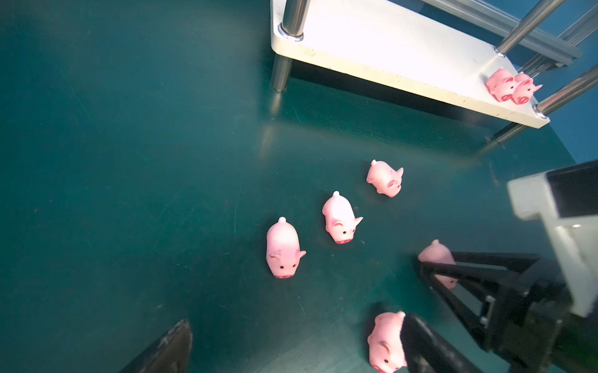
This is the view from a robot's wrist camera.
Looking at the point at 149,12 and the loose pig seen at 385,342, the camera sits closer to the loose pig seen at 385,342.
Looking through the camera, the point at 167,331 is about 15.4 cm away.
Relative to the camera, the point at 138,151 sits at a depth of 20.2 cm.
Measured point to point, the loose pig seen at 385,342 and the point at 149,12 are 44.7 cm apart.
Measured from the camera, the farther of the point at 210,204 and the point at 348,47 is the point at 348,47.
